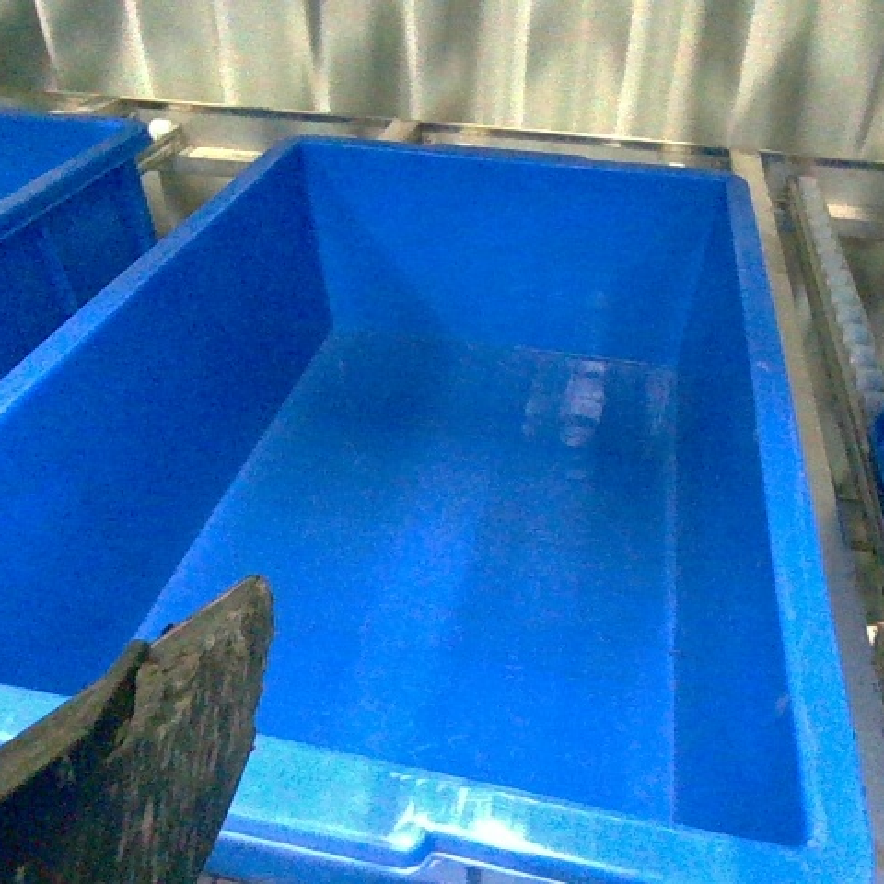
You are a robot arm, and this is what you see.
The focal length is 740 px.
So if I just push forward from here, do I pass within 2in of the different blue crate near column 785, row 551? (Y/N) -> N
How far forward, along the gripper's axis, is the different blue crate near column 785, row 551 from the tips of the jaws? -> about 141mm
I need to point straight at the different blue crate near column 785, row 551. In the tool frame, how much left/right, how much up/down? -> right by 96mm, then down by 100mm
